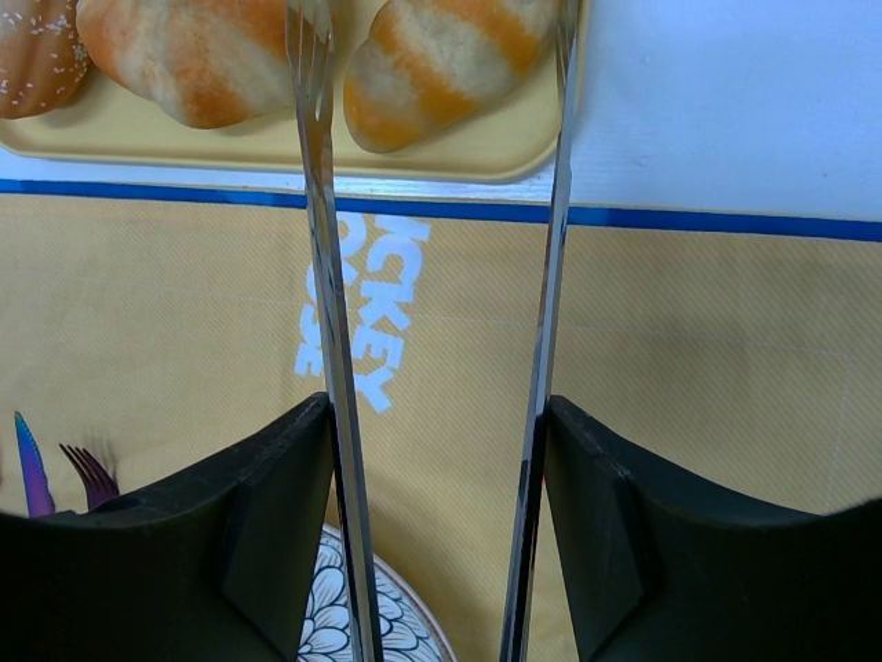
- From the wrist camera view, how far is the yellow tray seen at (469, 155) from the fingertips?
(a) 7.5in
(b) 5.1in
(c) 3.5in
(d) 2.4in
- (b)
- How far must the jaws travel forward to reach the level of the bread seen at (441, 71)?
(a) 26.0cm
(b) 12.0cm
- (b)
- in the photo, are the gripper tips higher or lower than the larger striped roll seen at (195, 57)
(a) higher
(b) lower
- (b)
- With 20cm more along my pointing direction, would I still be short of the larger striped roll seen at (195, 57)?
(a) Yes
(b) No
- (b)
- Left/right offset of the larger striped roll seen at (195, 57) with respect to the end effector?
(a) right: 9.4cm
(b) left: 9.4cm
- (b)
